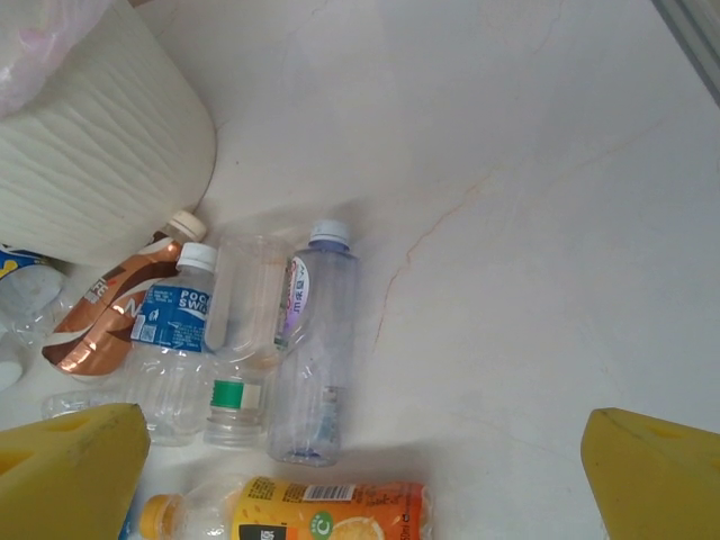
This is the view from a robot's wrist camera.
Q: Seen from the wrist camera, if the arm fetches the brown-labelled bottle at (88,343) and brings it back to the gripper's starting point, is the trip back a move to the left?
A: no
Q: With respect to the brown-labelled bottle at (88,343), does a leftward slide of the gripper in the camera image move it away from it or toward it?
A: toward it
